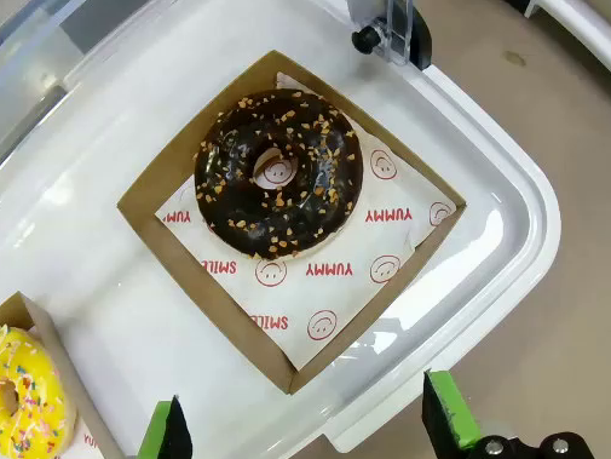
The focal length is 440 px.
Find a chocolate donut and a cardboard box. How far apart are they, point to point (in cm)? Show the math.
Chocolate donut: at (280, 222), depth: about 21.6 cm
Cardboard box: at (169, 170), depth: about 24.8 cm
Difference across the image: about 7.3 cm
Depth difference = 24.8 - 21.6 = 3.2 cm
Total distance = sqrt(difference across the image^2 + depth difference^2) = sqrt(7.3^2 + 3.2^2) = 8.0 cm
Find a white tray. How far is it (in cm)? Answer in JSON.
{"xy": [40, 231], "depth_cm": 28.1}
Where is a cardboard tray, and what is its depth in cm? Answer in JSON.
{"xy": [610, 7], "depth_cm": 21.2}
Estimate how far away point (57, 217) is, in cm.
28.0
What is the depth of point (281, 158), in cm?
25.0
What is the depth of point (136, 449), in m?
0.24
